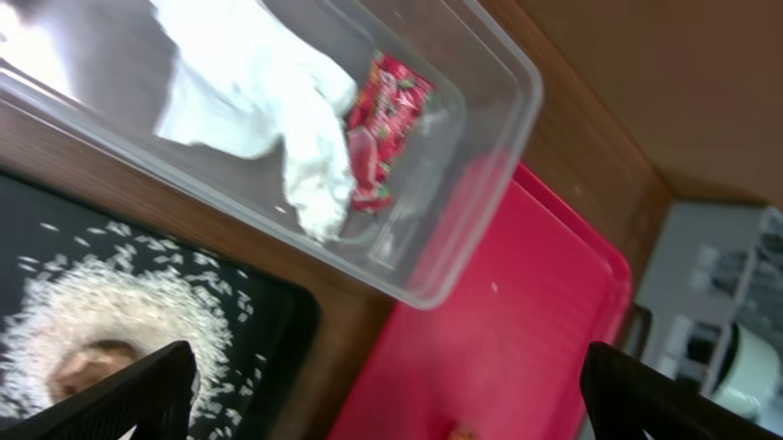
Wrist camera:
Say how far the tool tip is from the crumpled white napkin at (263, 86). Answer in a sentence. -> The crumpled white napkin at (263, 86) lies roughly 22.2 cm from the fingertips.
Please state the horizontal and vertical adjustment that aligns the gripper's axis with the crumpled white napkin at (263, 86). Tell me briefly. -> Move the gripper 8.4 cm left and 3.8 cm up.
